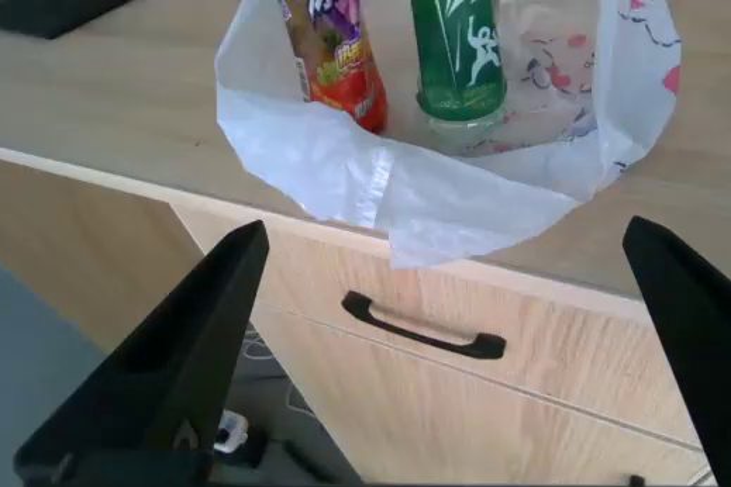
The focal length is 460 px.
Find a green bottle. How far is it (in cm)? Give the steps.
Pixel: (462, 78)
Edge pixels: (420, 62), (499, 57)
Apparent span = sqrt((499 - 420)^2 + (62 - 57)^2) = 79 px
True span ≈ 5.4 cm
Distance = focal length * true span / apparent span = 460 * 5.4 / 79 = 31.4 cm
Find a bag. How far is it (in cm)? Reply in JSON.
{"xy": [480, 210], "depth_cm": 24.3}
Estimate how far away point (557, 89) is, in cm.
36.7
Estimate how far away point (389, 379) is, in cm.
53.0
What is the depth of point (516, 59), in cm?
39.6
